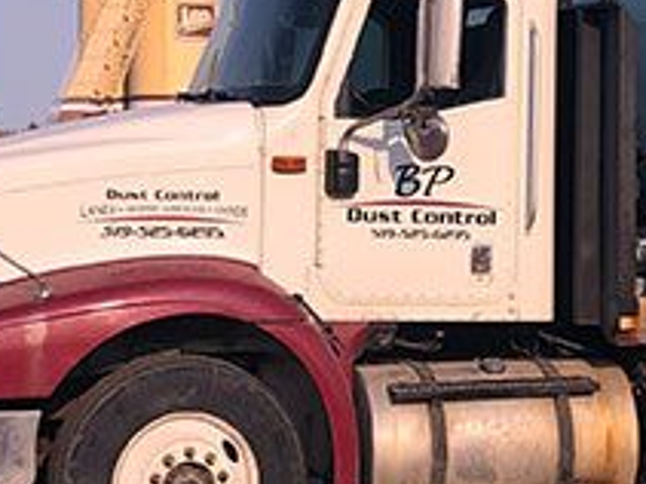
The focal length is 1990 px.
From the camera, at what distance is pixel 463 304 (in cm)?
924

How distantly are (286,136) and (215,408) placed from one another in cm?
127

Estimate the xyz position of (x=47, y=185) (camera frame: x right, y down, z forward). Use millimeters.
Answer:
(-1208, -251, 8835)

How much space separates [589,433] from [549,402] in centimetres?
23

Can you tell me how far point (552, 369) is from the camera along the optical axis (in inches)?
367

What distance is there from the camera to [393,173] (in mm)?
9041

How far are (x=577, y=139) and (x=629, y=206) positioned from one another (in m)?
0.40

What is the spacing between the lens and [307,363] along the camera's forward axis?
28.9 ft

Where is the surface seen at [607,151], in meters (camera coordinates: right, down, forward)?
(1.32, -0.42, 9.20)

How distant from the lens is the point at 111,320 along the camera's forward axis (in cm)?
851

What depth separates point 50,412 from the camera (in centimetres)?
880

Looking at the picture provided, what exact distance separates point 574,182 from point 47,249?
8.02 feet

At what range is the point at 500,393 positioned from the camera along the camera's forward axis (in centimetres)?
909

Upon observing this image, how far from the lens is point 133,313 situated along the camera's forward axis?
336 inches

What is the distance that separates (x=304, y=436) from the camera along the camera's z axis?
907cm

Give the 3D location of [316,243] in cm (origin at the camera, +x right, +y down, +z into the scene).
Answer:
(-3, 1, 901)

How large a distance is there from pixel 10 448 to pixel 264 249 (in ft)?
4.63

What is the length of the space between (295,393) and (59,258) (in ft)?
3.99
